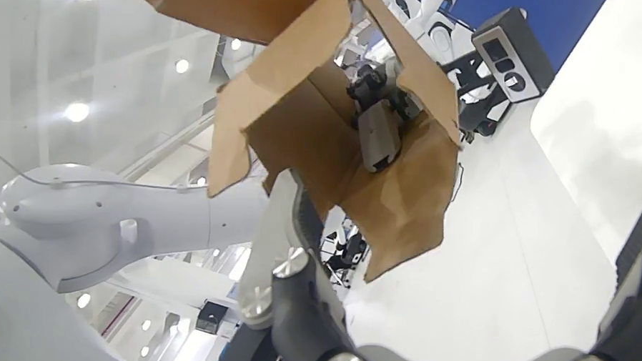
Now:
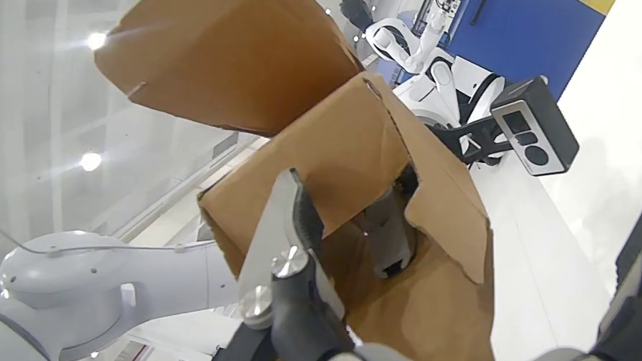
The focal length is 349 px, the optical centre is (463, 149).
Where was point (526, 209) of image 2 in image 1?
[516, 180]
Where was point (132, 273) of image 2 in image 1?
[135, 209]
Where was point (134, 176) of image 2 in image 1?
[122, 129]
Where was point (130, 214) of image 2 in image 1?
[118, 168]
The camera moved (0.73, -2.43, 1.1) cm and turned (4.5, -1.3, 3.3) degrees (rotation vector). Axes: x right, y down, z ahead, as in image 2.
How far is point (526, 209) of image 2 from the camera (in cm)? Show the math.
Match in image 1: (516, 180)
Lens distortion: small
With the camera's turn undone = (516, 180) rotated by (-4.5, 1.3, -3.3) degrees = (527, 205)
Disparity in y = 205 - 209 = -4 px, too small to triangulate
Estimated depth ≈ 211.5 cm
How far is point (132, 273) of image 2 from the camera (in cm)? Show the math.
Match in image 1: (135, 209)
Lens distortion: too large to triangulate
Estimated depth ≈ 38.1 cm
